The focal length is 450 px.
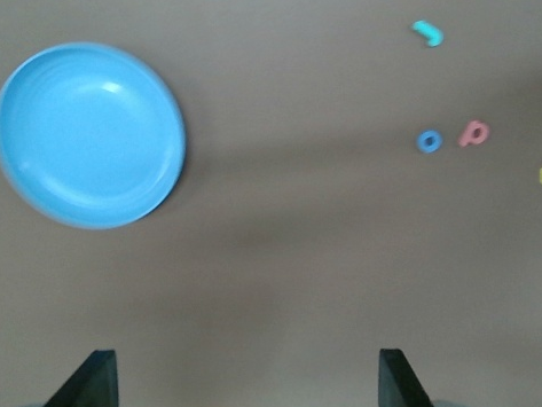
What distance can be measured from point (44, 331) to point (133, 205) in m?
0.222

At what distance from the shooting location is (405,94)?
0.490 m

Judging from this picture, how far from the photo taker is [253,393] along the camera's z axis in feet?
2.019

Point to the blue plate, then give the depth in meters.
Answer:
(91,135), 0.490 meters

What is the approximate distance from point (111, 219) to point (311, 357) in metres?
0.314

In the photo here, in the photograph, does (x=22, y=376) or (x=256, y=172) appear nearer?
(x=256, y=172)

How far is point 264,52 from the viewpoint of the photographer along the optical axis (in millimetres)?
472

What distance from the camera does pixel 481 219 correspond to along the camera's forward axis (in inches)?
21.32

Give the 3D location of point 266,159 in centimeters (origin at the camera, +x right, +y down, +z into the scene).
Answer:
(-0.5, -5.0, 51.0)

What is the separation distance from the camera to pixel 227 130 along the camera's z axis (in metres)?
0.498

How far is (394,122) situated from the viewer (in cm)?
50.0

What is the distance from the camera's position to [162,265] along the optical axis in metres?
0.550

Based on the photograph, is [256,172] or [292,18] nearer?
[292,18]

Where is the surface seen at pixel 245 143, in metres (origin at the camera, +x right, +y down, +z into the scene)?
(-0.028, -0.068, 0.504)

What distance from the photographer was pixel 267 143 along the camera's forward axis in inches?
19.85

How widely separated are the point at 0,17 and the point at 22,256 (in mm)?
271

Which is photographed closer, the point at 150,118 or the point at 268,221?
the point at 150,118

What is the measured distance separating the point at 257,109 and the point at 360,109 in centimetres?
11.6
